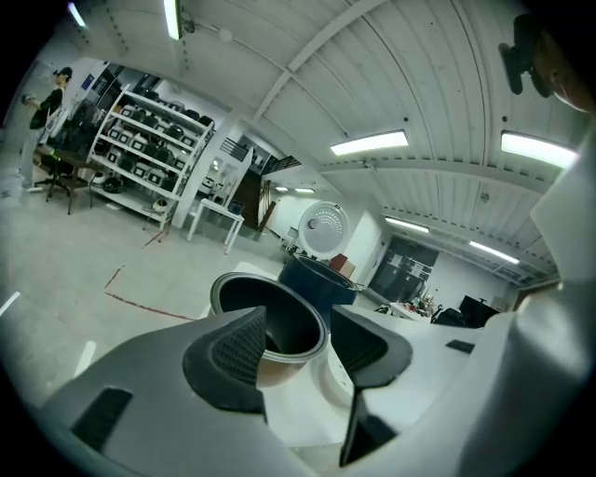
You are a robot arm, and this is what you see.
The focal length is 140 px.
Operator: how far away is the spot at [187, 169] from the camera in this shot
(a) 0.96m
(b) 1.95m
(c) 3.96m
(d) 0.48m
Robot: (b) 1.95m
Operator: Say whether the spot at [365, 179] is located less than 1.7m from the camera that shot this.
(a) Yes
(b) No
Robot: (b) No
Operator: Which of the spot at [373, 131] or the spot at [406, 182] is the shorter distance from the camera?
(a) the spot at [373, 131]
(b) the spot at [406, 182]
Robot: (a) the spot at [373, 131]
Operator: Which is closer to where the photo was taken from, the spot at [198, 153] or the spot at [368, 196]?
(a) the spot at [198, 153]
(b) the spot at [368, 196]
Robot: (a) the spot at [198, 153]
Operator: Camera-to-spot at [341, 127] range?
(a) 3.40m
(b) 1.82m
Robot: (b) 1.82m
